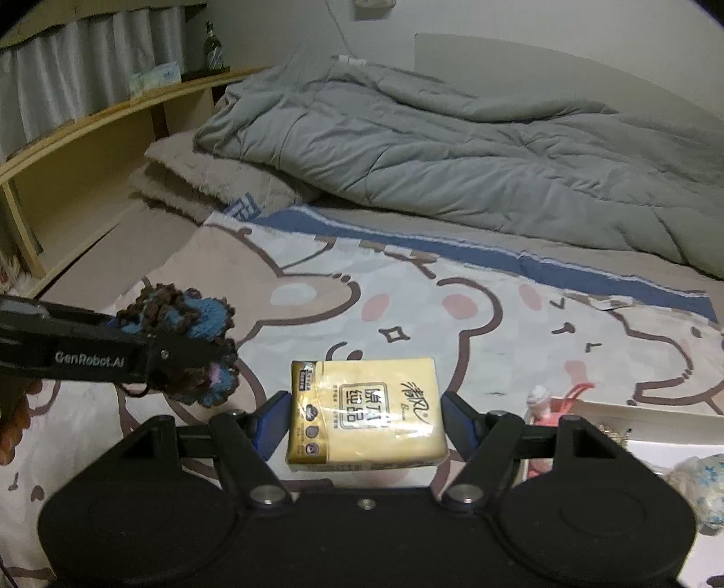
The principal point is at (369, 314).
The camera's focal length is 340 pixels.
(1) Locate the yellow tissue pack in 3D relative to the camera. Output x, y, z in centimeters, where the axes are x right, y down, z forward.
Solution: (-0.5, 4.0, 12.8)
